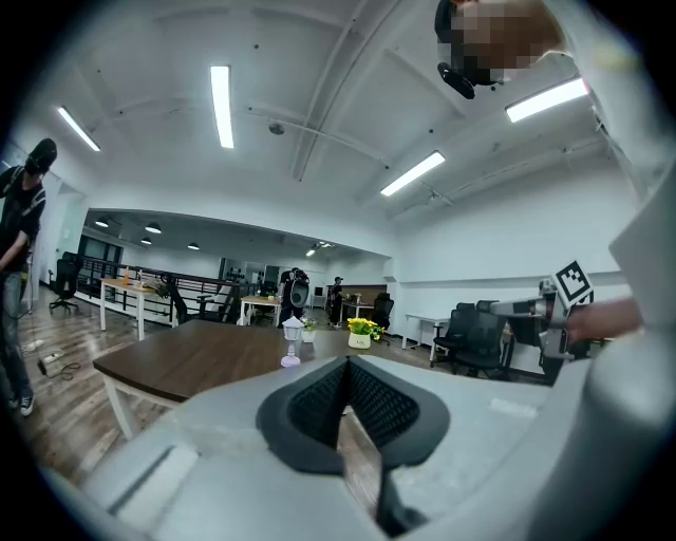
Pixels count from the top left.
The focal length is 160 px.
Along the camera's viewing axis, pixel (273,169) is 2.87 m out.
With pixel (331,210) set to zero depth, pixel (319,299) sits at 1.94 m.
Relative to the camera, pixel (208,268) sits at a depth of 4.29 m.
The direct distance between pixel (275,144) and pixel (465,186) works out to 3.38 m.
Pixel (275,144) is at a depth of 2.23 m.
From the camera's viewpoint, the farther of pixel (269,208) and pixel (465,186) is pixel (269,208).
